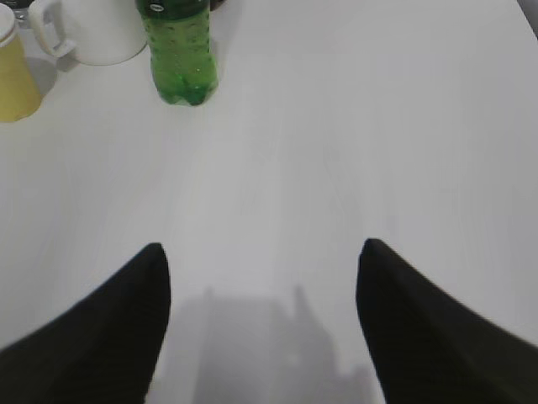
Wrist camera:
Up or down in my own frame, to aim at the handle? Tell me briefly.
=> Needs to go up.
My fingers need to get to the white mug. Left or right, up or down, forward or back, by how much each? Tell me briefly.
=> 5.8 inches left, 1.7 inches up and 12.6 inches forward to reach the white mug.
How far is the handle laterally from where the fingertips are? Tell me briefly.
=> Maybe 7.1 inches left.
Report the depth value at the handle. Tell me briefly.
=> About 13.3 inches.
